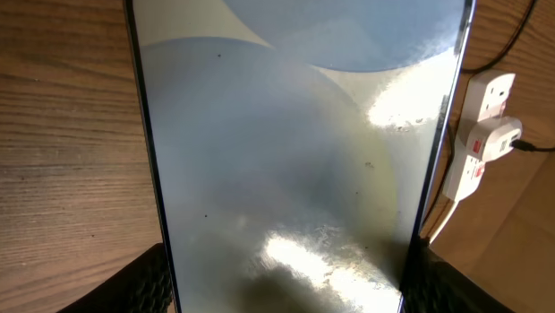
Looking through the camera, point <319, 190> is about 7.9 cm away.
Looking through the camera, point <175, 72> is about 6.8 cm away.
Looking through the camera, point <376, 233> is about 8.4 cm away.
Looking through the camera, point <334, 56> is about 6.5 cm away.
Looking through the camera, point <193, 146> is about 7.5 cm away.
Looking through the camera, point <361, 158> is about 7.5 cm away.
